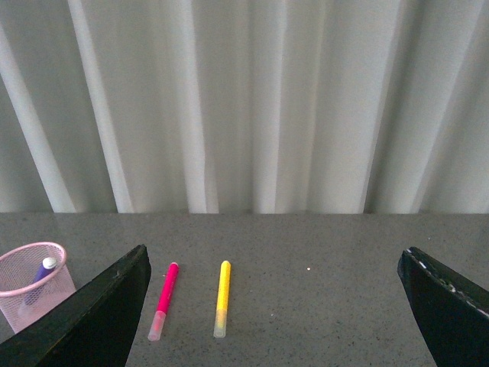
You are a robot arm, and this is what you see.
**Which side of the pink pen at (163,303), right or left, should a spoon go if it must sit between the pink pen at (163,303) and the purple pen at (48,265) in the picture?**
left

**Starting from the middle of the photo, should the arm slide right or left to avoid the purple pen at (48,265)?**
right

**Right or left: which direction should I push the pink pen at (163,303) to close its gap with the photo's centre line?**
right

